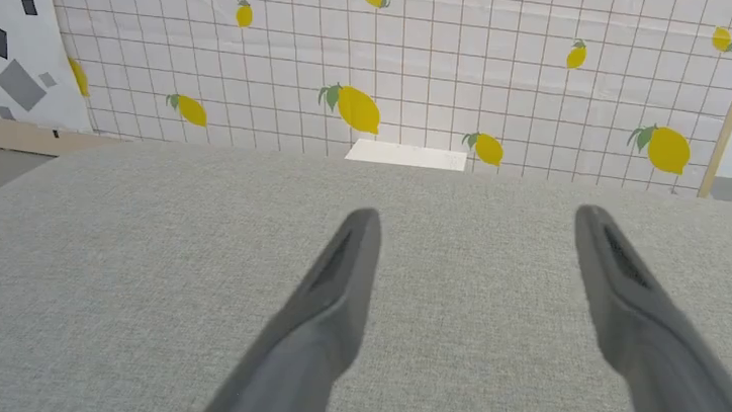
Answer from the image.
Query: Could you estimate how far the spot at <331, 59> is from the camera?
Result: 0.859 m
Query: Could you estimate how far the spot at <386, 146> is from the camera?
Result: 0.909 m
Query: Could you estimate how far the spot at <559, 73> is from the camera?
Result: 0.765 m
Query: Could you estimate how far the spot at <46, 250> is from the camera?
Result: 0.342 m
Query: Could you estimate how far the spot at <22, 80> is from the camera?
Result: 1.034 m
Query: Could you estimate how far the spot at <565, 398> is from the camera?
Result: 0.221 m
